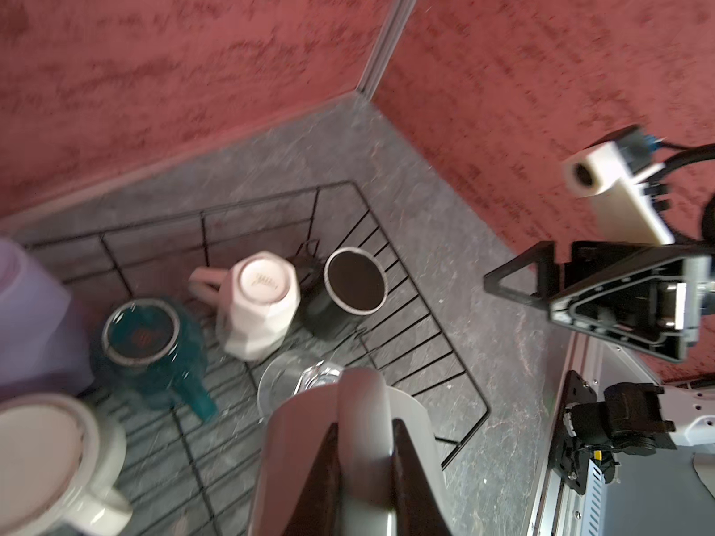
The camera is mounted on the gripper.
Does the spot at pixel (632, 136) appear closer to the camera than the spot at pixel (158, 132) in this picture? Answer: Yes
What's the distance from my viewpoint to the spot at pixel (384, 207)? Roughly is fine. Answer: 60 centimetres
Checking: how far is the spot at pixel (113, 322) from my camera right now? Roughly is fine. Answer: 22 centimetres
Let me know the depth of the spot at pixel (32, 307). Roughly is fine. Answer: 21 centimetres
